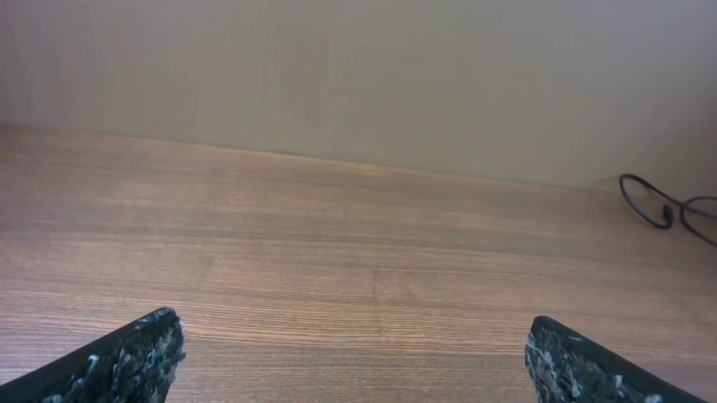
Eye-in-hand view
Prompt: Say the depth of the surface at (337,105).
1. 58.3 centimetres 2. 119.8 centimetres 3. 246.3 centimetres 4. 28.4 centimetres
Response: 1

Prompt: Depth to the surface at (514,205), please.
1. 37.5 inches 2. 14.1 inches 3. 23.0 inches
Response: 3

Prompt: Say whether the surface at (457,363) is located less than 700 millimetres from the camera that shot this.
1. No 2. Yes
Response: 2

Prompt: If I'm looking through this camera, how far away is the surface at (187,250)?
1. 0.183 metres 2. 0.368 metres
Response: 2

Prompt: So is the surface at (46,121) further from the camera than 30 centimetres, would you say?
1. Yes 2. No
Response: 1

